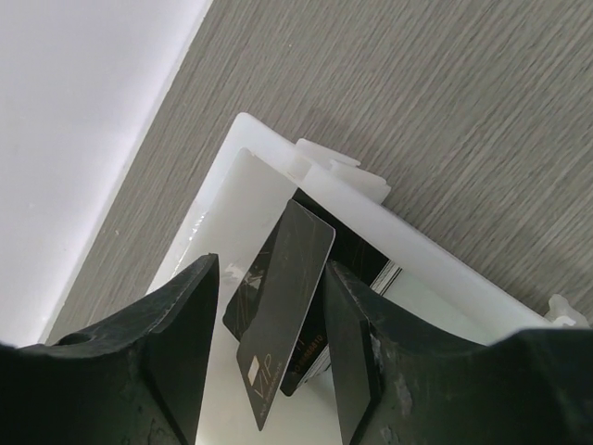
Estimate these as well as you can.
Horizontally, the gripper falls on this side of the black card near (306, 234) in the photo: left
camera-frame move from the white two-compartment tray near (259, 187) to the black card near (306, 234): 0.020 m right, 0.019 m down and 0.011 m forward
